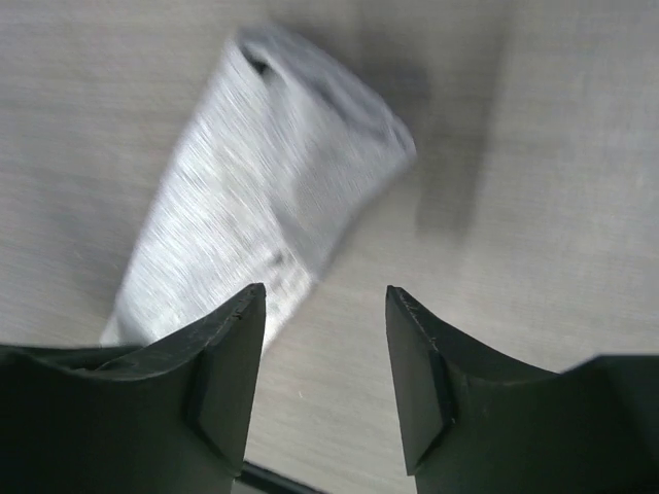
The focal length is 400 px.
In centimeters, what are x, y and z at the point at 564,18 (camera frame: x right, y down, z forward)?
(7.1, -6.9, 12.1)

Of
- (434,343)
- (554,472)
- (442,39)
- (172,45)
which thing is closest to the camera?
(554,472)

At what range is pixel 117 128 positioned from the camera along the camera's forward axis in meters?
0.206

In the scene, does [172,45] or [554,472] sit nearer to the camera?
[554,472]

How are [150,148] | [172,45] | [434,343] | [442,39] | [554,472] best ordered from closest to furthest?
1. [554,472]
2. [434,343]
3. [442,39]
4. [172,45]
5. [150,148]

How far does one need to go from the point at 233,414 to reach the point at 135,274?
0.496ft

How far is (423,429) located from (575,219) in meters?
0.106

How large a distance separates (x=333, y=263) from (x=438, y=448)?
0.127 m

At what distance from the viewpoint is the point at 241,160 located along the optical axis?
0.167 m

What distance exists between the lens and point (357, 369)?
22.9 centimetres

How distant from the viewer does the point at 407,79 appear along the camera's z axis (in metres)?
0.145

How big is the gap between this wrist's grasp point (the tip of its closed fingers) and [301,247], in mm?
39

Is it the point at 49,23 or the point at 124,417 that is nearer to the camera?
the point at 124,417

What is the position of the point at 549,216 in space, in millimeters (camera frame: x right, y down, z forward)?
(82, -11, 150)

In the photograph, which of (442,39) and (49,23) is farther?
(49,23)

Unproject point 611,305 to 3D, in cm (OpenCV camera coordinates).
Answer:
(11.1, 2.3, 15.8)

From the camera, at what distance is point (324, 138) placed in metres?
0.153

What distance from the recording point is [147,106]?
0.192 meters

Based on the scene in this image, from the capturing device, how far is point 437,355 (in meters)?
0.082

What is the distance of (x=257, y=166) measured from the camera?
0.166 meters

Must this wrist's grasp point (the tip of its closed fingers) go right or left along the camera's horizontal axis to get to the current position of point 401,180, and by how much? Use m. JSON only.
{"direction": "right", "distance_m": 0.031}

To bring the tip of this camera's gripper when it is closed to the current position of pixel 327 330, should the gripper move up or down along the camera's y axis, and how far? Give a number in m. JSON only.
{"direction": "down", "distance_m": 0.028}

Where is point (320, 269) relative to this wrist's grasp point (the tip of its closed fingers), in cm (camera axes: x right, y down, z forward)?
(-0.2, -0.7, 4.7)

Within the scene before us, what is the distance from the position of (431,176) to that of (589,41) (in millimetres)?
64

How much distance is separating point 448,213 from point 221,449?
0.392 feet

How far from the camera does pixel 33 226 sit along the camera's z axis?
27.7 centimetres

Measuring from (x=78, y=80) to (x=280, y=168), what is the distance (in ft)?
0.405
